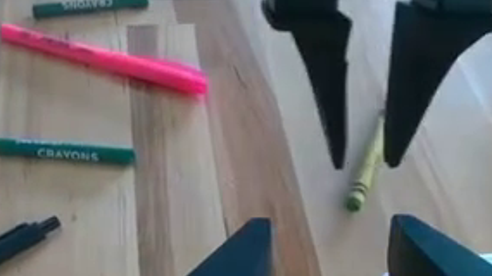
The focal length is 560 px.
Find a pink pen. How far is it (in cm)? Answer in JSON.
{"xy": [166, 73], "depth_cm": 33.5}
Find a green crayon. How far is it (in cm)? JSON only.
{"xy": [100, 4], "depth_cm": 37.4}
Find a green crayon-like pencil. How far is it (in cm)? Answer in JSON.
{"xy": [35, 149], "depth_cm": 29.9}
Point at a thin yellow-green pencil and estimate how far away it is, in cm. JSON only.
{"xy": [370, 161], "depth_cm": 32.5}
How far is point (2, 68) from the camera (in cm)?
33.6
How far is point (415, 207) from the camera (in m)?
0.313
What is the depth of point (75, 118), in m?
0.320
